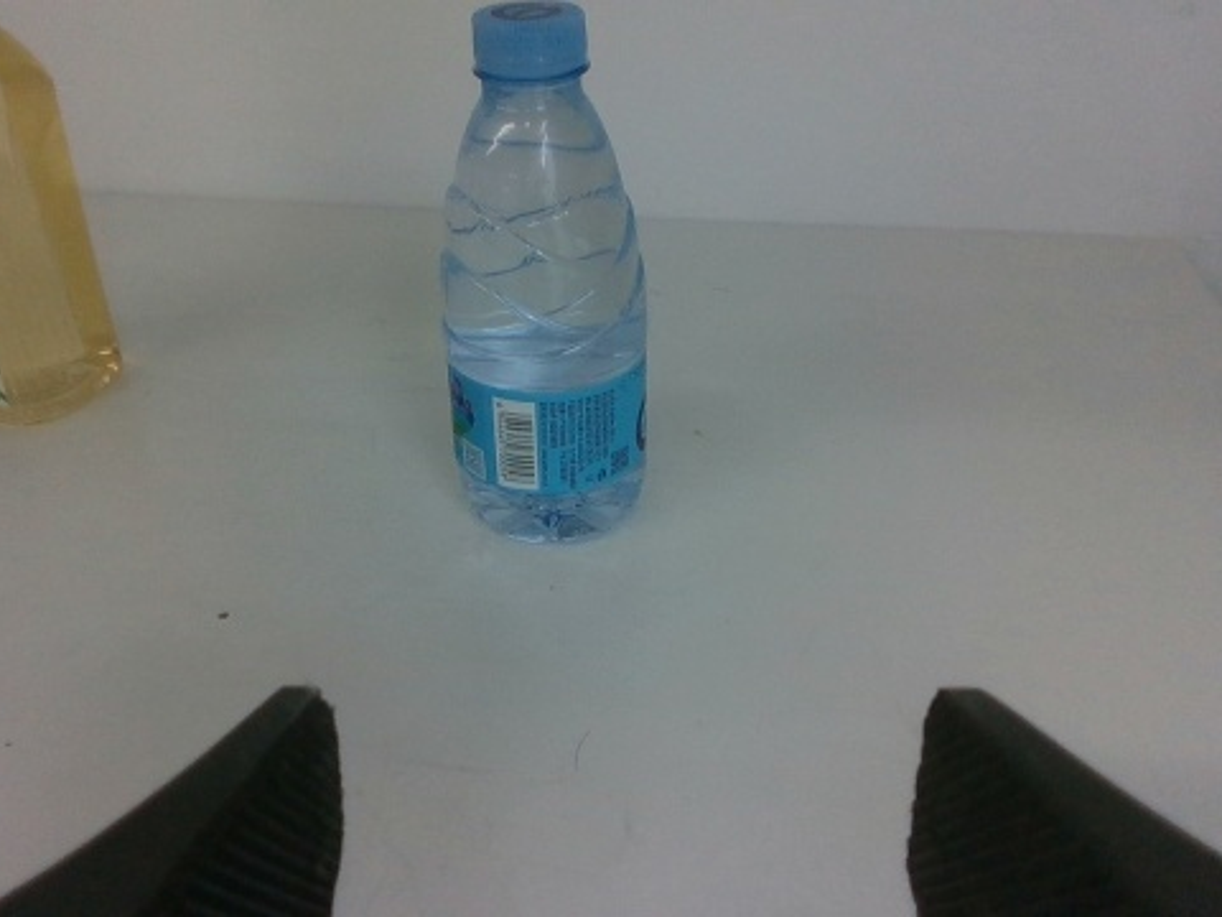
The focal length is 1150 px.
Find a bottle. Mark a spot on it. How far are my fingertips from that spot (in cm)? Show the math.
Where the fingertips would meet: pixel (633, 765), depth ~ 11.9 cm
Bottle: pixel (538, 258), depth ~ 33.2 cm
Forward = object depth - fingertip depth = 33.2 - 11.9 = 21.3 cm
Right of the fingertips ~ -1.5 cm
Down from the fingertips ~ -8.9 cm
Straight-line distance = sqrt(forward**2 + right**2 + down**2) = sqrt(21.3**2 + (-1.5)**2 + (-8.9)**2) = 23.1 cm
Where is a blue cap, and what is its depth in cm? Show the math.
Position in the image: (538, 36)
Edges: (474, 42), (586, 42)
Apparent span = 586 - 474 = 112 px
Physical span ~ 3.1 cm
Distance from the camera = focal length * physical span / apparent span = 1150 * 3.1 / 112 = 31.8 cm
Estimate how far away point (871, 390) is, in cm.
48.3
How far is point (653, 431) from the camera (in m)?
0.459
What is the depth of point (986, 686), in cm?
33.7
